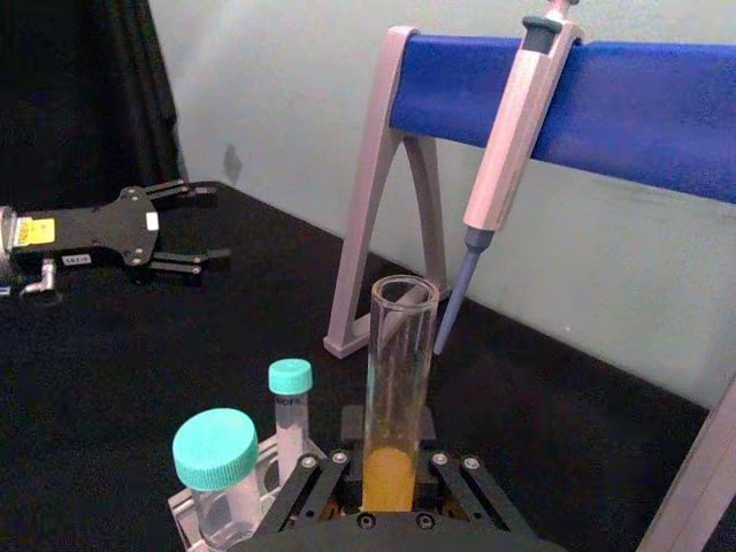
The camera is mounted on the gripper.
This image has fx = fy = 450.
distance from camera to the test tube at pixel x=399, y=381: 11.7 cm
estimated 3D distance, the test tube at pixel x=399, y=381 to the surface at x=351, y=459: 3.7 cm
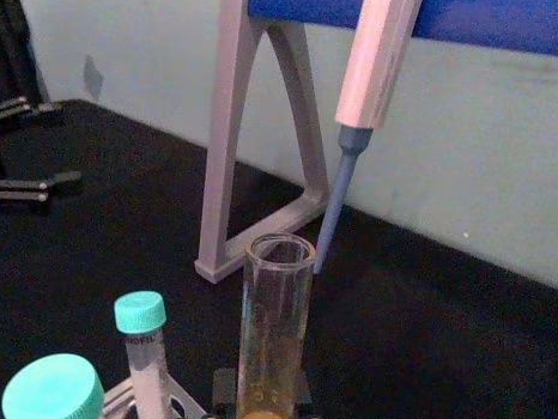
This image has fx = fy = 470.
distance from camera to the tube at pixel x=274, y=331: 11.6 cm
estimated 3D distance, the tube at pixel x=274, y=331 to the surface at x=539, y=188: 32.5 cm
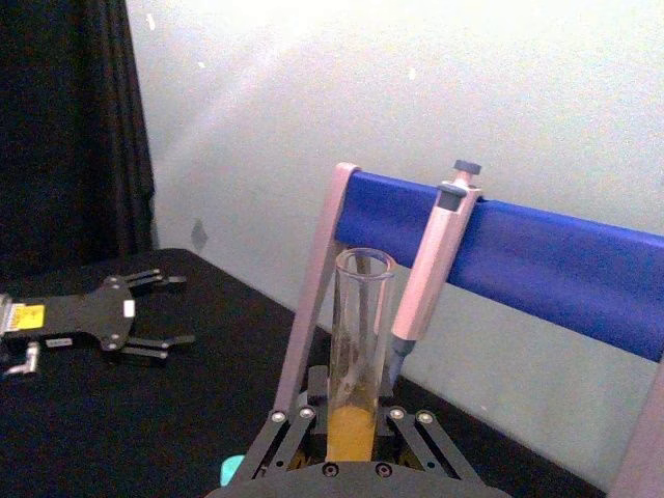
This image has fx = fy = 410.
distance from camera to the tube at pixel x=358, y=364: 12.1 cm
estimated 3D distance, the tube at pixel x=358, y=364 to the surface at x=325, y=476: 3.2 cm
